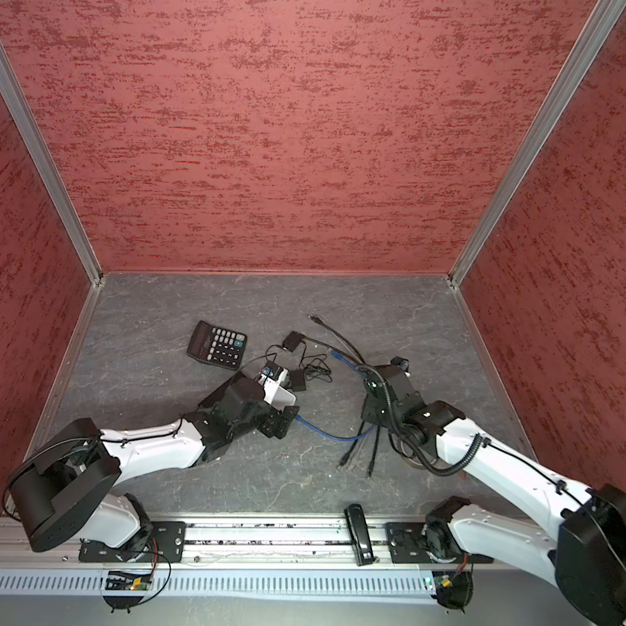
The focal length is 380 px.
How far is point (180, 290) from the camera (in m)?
1.200
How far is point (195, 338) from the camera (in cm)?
103.7
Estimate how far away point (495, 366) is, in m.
1.087
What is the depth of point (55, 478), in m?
0.460
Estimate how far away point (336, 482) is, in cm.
83.5
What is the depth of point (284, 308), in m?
1.157
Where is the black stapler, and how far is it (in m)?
(357, 525), 0.745 m
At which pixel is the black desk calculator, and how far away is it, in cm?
(210, 344), 103.2 cm
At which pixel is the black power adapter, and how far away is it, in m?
(295, 339), 1.064 m
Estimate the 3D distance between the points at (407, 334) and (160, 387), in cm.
71.0
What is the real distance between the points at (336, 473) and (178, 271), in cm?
78.5
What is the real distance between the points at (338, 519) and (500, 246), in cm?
85.4
